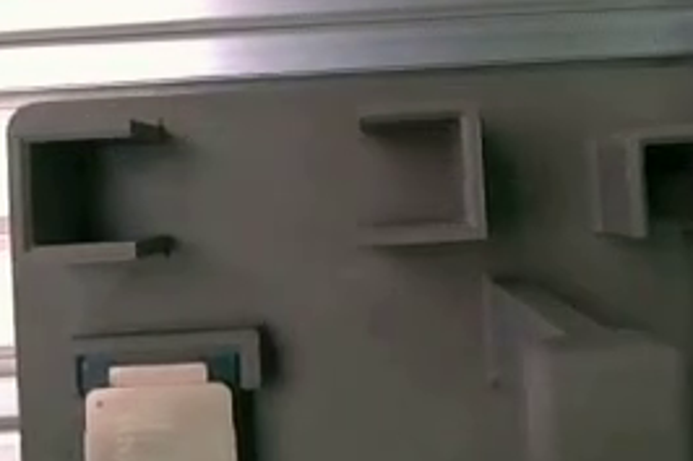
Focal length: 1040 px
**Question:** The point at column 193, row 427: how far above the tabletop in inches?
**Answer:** Its height is 0.9 inches.

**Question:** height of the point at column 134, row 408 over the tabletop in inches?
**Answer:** It's 0.9 inches up.

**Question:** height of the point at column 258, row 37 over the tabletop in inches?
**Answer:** Its height is 0.0 inches.

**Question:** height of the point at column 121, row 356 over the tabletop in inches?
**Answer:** Its height is 0.7 inches.

